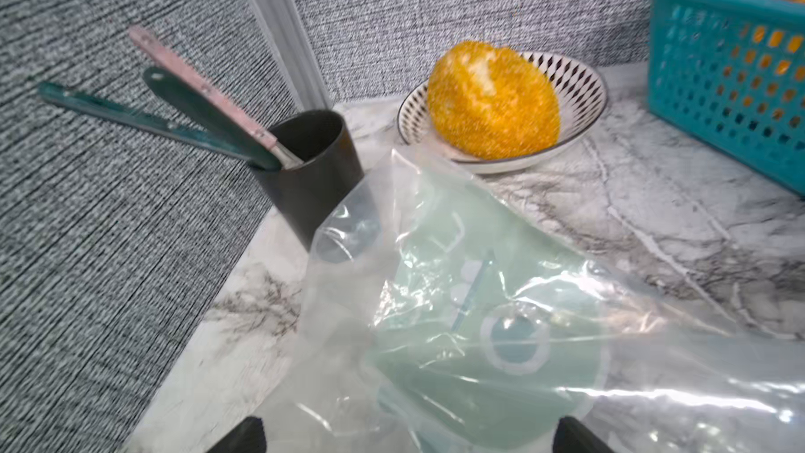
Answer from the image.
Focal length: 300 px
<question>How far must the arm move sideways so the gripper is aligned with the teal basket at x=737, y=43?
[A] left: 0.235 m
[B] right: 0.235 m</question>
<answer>[B] right: 0.235 m</answer>
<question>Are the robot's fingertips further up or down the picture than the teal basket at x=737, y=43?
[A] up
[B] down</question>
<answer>[B] down</answer>
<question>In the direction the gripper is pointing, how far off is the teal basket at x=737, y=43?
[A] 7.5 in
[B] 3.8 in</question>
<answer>[A] 7.5 in</answer>
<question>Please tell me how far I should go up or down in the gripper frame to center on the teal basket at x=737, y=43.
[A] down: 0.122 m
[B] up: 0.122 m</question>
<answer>[B] up: 0.122 m</answer>
